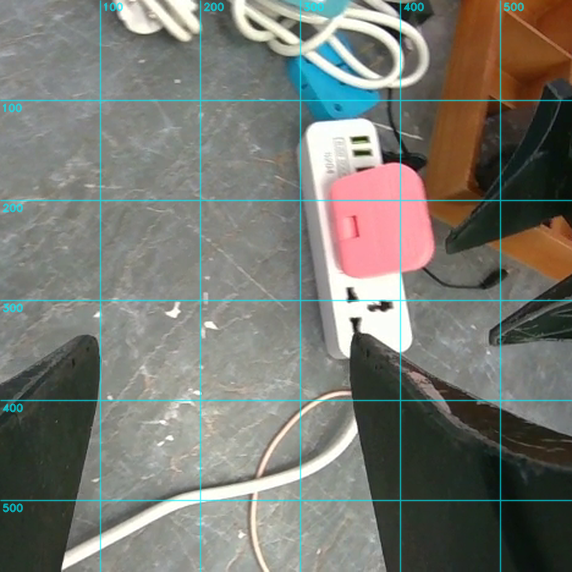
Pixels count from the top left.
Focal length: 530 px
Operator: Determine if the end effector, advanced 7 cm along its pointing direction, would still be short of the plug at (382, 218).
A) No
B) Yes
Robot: B)
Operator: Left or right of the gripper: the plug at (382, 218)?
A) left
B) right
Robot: B)
